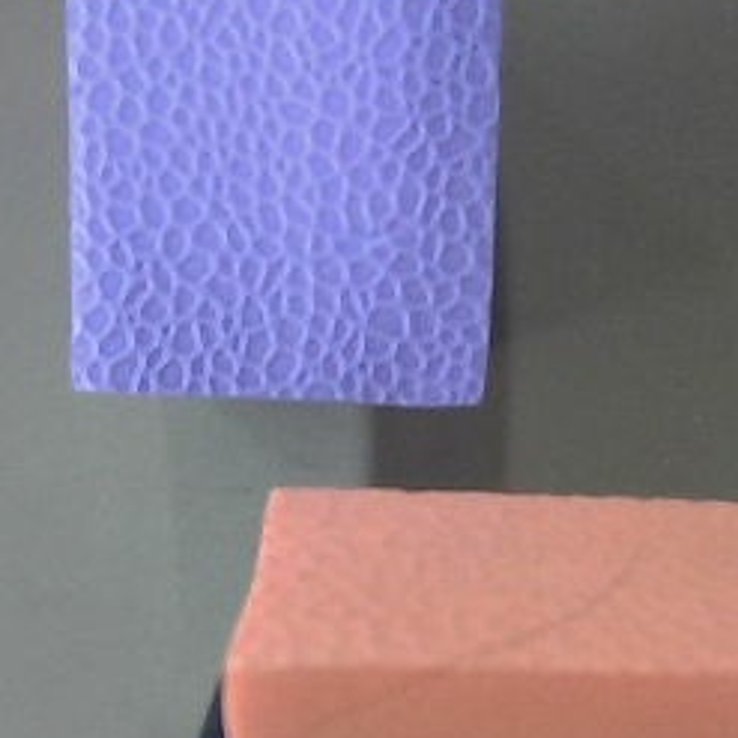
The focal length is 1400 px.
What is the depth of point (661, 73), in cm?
25.2
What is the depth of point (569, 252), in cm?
25.7
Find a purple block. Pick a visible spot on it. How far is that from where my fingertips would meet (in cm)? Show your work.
Where the fingertips would meet: pixel (530, 726), depth ≈ 15.9 cm
Purple block: pixel (282, 135), depth ≈ 18.9 cm
Forward = object depth − fingertip depth = 18.9 − 15.9 = 3.0 cm
Right of the fingertips ≈ -3.1 cm
Down from the fingertips ≈ -7.3 cm
Distance = √(forward² + right² + down²) = √(3.0² + (-3.1)² + (-7.3)²) = 8.5 cm
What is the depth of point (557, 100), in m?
0.253
